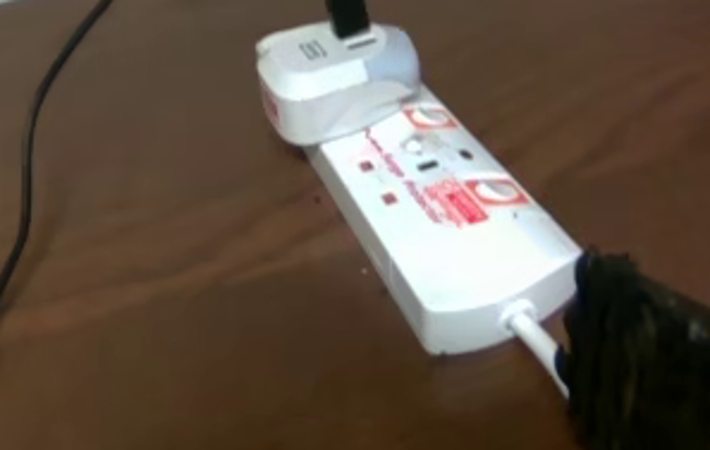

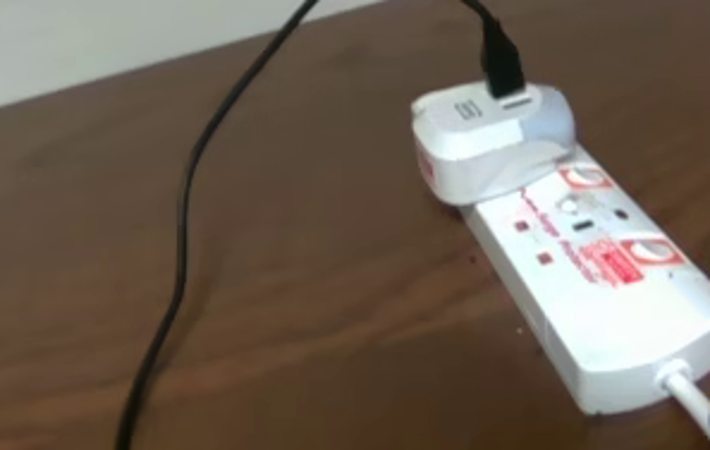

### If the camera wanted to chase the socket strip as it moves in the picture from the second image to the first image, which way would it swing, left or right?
left

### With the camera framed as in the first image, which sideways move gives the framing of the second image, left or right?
left

